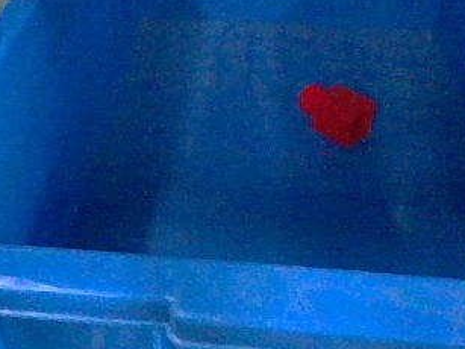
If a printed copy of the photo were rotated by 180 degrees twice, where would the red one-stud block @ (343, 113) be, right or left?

Right

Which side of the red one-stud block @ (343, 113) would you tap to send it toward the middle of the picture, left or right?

Right

